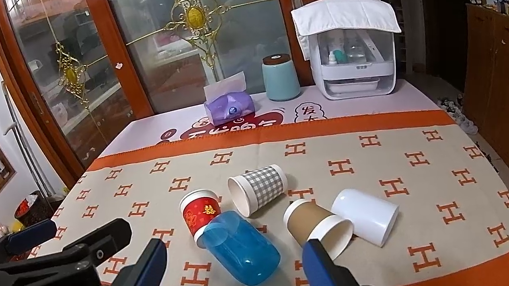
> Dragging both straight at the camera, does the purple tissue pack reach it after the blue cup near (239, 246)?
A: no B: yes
B
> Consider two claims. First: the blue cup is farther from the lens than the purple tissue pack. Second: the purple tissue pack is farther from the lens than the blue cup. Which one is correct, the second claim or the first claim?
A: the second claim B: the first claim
A
